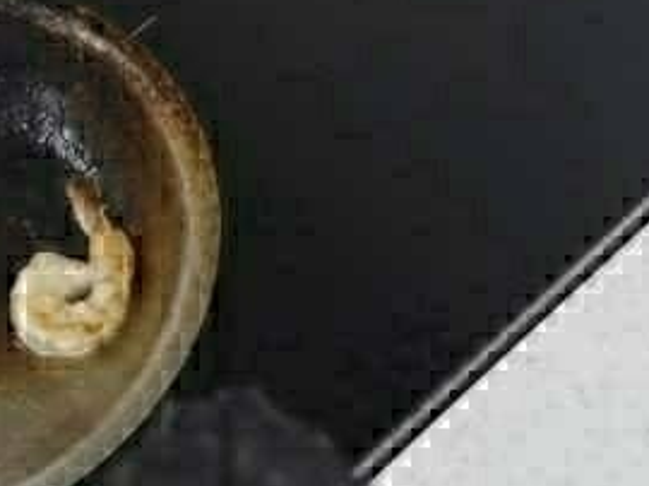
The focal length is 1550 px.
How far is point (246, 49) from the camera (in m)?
0.519
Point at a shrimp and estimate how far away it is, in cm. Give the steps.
Location: (66, 299)
Endpoints: (38, 355), (112, 223)
Apparent size = sqrt((112 - 38)^2 + (355 - 223)^2) = 151 px
Actual size ≈ 4.8 cm
Distance = focal length * actual size / apparent size = 1550 * 4.8 / 151 = 49.3 cm
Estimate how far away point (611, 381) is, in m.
0.466
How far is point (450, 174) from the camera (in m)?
0.496
